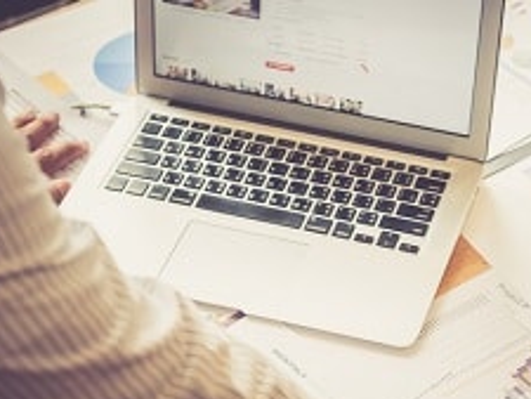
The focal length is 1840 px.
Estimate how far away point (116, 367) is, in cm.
103.1
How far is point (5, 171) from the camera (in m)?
0.992
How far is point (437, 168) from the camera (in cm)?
146.2
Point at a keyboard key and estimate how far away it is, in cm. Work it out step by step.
Location: (251, 211)
Edge pixels: (197, 201), (300, 220)
Size in pixels = sqrt((300 - 197)^2 + (220 - 201)^2) = 105 px
Real size: about 8.2 cm
Depth = focal length * real size / size in pixels = 1840 * 8.2 / 105 = 143.7 cm
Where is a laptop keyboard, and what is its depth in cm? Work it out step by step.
Location: (282, 182)
Edge pixels: (126, 152), (435, 208)
Size in pixels = sqrt((435 - 126)^2 + (208 - 152)^2) = 314 px
Real size: about 24.9 cm
Depth = focal length * real size / size in pixels = 1840 * 24.9 / 314 = 145.9 cm
